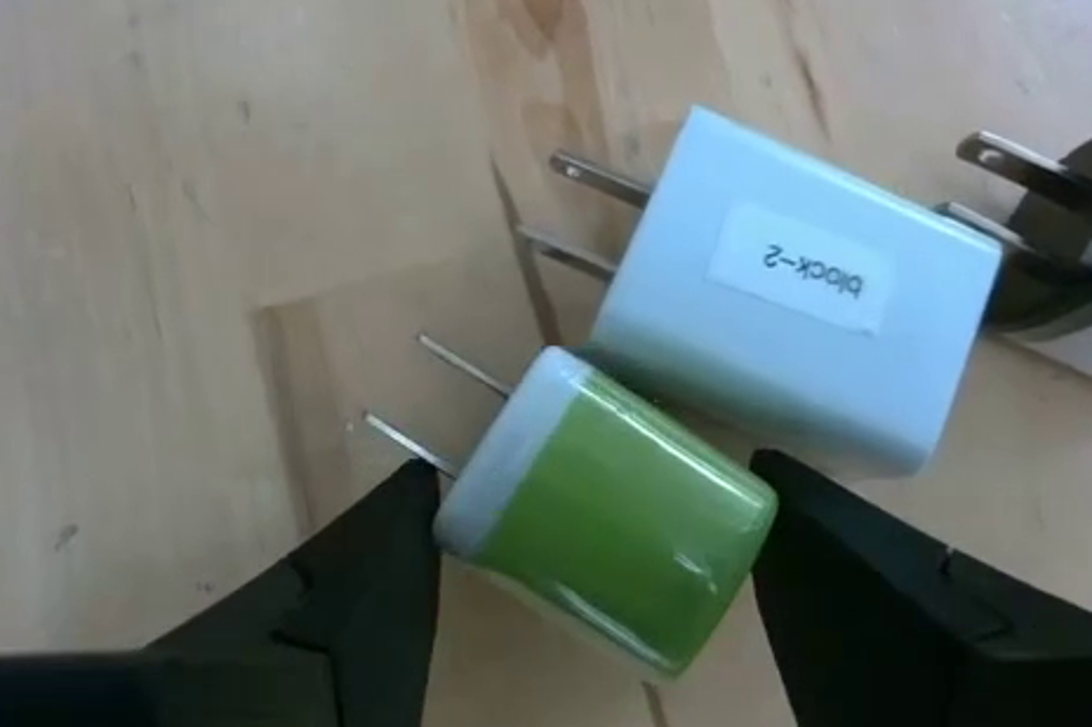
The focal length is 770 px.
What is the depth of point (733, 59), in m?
0.13
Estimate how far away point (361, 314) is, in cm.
12.2
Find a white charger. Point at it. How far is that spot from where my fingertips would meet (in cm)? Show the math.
Where the fingertips would meet: at (611, 498), depth ≈ 10.9 cm
White charger: at (789, 314), depth ≈ 9.8 cm
Ahead = object depth - fingertip depth = 9.8 - 10.9 = -1.1 cm
Right of the fingertips ≈ 2.2 cm
Down from the fingertips ≈ -2.5 cm
Straight-line distance = √(ahead² + right² + down²) = √((-1.1)² + 2.2² + (-2.5)²) = 3.5 cm
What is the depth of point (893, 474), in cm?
10.2
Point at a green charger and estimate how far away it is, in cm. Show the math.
Location: (601, 507)
Edge pixels: (506, 580), (622, 386)
Apparent span = √((622 - 506)² + (580 - 386)²) = 226 px
Actual span ≈ 2.6 cm
Distance = focal length × actual span / apparent span = 770 × 2.6 / 226 = 8.9 cm
